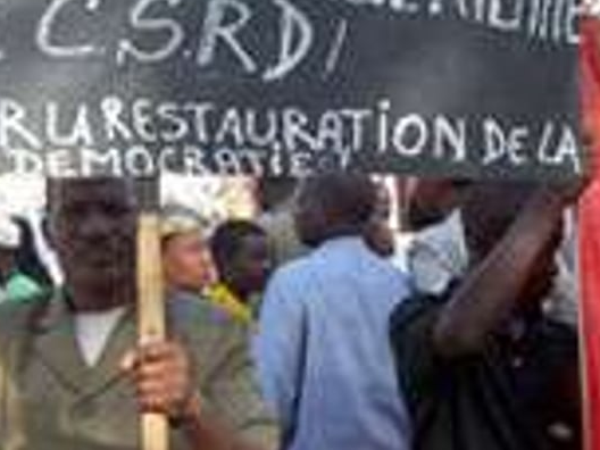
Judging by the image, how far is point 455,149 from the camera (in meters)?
3.74

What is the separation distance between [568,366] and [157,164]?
1.38 metres

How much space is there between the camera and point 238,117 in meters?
3.56

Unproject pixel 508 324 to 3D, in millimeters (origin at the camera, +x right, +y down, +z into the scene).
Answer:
(400, 191, 4441)

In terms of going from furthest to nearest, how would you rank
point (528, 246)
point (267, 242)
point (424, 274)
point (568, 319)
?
1. point (267, 242)
2. point (424, 274)
3. point (568, 319)
4. point (528, 246)

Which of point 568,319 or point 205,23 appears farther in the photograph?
point 568,319

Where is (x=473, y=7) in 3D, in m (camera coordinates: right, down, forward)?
(0.28, -0.35, 3.76)

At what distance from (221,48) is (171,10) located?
3.9 inches

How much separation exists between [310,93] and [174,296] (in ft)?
1.42

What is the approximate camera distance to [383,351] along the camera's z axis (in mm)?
6299

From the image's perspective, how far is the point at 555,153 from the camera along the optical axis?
3.88 metres

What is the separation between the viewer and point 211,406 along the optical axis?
3.64m

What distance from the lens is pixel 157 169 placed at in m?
3.51

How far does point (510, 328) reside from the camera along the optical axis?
447cm

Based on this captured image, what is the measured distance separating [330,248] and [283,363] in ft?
1.14

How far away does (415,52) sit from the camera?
12.2ft

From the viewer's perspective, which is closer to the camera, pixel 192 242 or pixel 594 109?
pixel 594 109

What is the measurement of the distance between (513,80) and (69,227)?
0.77 m

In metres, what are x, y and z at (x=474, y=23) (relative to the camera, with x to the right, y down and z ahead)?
(0.28, -0.33, 3.76)

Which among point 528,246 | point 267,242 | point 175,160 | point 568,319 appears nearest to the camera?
point 175,160

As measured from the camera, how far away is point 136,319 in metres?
3.66

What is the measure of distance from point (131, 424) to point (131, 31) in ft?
2.07

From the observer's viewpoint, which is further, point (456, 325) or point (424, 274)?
point (424, 274)
